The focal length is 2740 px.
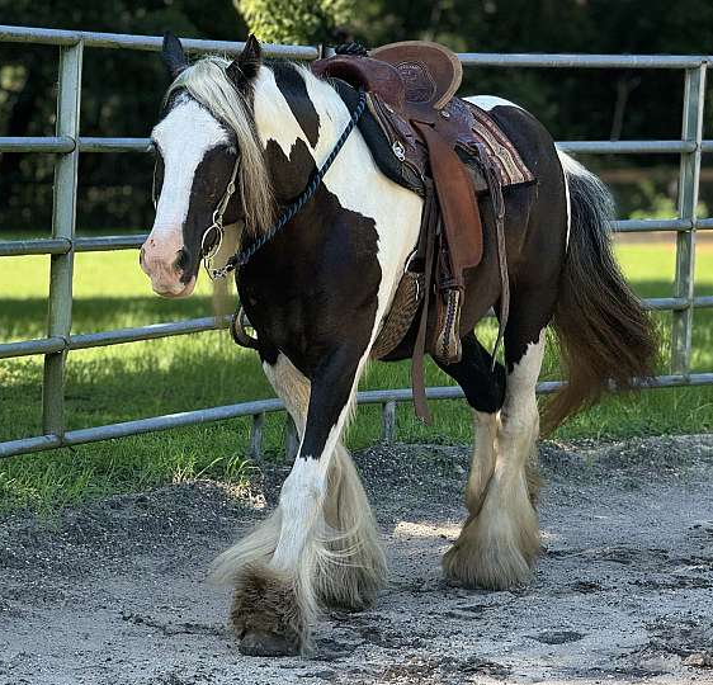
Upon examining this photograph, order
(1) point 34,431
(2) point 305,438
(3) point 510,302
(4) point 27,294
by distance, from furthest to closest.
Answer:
(4) point 27,294 → (1) point 34,431 → (3) point 510,302 → (2) point 305,438

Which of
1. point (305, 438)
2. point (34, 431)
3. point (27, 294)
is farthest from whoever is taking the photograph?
point (27, 294)

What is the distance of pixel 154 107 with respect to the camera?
167ft

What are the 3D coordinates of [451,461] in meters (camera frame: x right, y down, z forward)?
(0.40, 0.51, 11.69)

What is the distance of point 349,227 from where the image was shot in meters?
7.70

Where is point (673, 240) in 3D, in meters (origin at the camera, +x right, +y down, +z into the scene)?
(5.48, -1.77, 47.45)

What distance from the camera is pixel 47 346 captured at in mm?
9639

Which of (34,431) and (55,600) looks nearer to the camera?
(55,600)

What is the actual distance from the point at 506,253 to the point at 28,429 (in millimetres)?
3446

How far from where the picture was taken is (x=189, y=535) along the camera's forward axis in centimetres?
977

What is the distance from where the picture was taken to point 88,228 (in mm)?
45306

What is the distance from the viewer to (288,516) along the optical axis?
299 inches

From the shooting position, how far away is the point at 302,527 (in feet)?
24.9

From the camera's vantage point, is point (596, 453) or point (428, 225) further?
point (596, 453)

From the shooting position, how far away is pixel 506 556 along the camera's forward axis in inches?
356

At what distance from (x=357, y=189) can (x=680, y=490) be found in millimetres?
4386

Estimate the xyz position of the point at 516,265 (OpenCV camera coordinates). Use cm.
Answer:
(55, -26, 935)

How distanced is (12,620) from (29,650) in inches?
19.4

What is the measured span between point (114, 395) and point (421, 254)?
5.87m

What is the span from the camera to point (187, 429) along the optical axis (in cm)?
1187

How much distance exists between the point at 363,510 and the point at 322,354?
1.01m

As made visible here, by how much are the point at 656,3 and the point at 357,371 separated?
5571 cm

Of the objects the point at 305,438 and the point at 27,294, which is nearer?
the point at 305,438
